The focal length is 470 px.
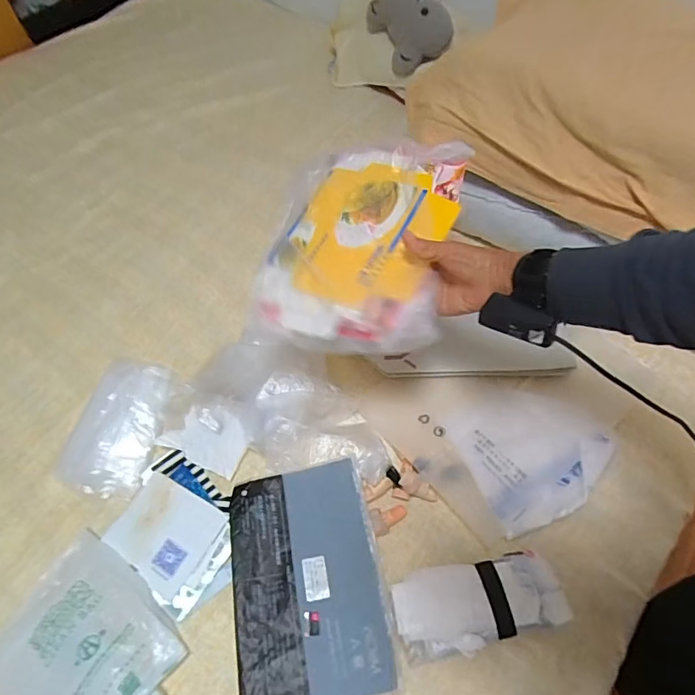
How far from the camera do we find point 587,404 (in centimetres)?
69.0

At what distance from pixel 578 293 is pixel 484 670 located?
439mm

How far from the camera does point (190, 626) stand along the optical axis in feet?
1.912

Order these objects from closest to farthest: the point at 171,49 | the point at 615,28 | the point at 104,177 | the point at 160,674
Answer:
the point at 160,674 < the point at 615,28 < the point at 104,177 < the point at 171,49

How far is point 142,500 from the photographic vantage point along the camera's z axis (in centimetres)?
65.5

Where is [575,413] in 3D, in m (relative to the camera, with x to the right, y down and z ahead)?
(0.326, 0.094, 0.686)

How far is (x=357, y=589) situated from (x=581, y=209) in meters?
0.615

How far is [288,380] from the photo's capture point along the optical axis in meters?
0.720

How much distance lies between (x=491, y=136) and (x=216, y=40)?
0.771 metres

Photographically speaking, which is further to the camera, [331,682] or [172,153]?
[172,153]

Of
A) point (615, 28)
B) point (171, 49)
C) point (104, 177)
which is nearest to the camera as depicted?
point (615, 28)

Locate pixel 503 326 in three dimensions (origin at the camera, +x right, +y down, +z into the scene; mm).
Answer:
(152, -21, 466)

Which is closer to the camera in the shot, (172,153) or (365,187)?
(365,187)

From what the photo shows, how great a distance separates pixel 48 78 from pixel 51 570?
1040mm

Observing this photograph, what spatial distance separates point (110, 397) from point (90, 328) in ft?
0.494

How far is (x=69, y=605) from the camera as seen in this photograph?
56.6 centimetres

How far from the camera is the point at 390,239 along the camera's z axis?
1.928 feet

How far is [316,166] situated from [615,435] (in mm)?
557

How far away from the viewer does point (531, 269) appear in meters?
0.468

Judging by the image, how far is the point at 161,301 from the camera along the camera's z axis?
0.830 metres

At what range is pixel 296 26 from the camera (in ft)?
3.702

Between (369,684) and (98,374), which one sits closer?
(369,684)

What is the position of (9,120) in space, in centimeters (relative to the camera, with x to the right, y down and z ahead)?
(-72.5, -48.8, 99.0)
